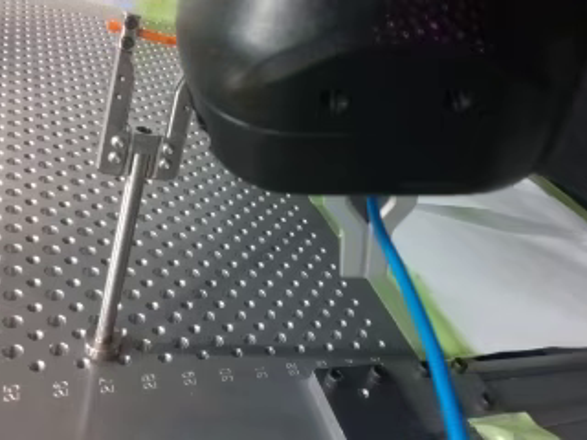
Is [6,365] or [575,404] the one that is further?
[575,404]

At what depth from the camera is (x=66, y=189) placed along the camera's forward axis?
0.396 meters

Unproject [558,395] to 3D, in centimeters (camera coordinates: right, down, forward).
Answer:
(19.0, 12.6, 38.9)

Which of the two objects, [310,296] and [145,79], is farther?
[145,79]

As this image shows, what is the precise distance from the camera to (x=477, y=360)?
0.379 meters

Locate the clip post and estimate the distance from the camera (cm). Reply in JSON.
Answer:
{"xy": [121, 263], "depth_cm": 25.9}

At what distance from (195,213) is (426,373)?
0.201 meters

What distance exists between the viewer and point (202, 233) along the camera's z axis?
40.2cm

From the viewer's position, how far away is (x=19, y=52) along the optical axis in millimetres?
570

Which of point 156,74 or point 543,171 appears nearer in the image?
point 156,74

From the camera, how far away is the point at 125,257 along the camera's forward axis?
0.258m

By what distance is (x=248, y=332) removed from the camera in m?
0.330

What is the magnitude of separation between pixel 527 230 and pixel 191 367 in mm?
464

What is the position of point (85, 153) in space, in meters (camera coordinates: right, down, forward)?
(-0.161, -0.052, 0.444)

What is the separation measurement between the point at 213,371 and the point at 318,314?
9.3 cm

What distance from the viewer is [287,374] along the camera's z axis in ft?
1.019

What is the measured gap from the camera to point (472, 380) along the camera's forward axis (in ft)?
1.167

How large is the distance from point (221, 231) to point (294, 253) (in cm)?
5.7
